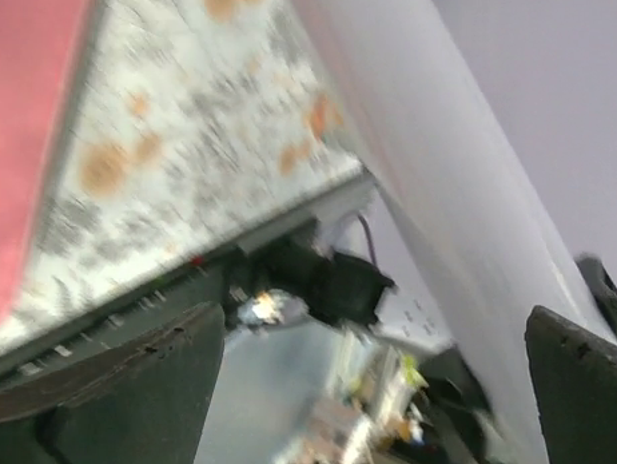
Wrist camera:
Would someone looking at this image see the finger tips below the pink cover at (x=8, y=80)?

Yes.

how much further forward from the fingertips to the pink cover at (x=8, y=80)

Looks like 160 mm.

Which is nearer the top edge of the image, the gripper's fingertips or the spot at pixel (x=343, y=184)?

The spot at pixel (x=343, y=184) is closer to the top edge than the gripper's fingertips.

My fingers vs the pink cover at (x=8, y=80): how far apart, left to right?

It comes to 194 mm to the left.

